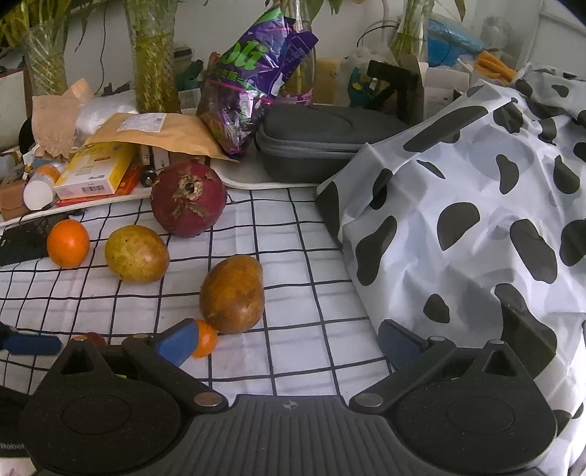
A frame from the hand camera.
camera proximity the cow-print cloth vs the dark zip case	cow-print cloth
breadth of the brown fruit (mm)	49
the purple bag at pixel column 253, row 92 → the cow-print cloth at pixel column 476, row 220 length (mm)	294
